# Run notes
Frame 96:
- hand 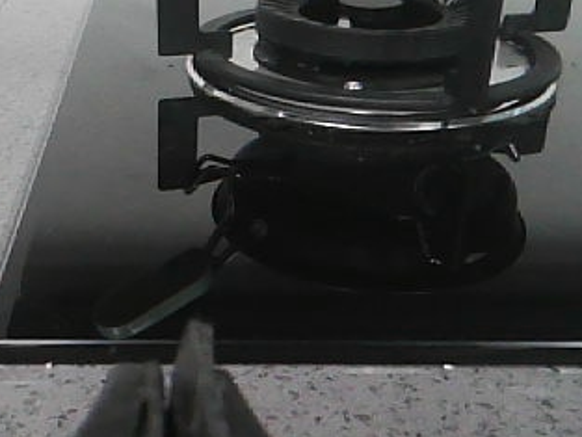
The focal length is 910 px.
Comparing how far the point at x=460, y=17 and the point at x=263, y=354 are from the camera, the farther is the point at x=460, y=17.
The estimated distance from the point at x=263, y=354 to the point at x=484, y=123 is 18.7 cm.
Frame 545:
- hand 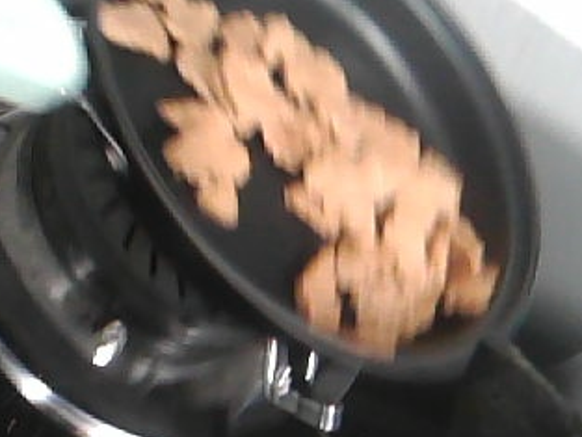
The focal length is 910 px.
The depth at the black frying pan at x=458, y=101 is 33.2 cm.
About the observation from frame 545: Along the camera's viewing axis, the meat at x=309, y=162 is 28.0 cm out.
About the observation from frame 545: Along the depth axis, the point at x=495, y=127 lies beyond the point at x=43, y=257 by 5.4 cm.
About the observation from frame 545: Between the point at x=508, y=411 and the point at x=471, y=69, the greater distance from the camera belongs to the point at x=471, y=69.
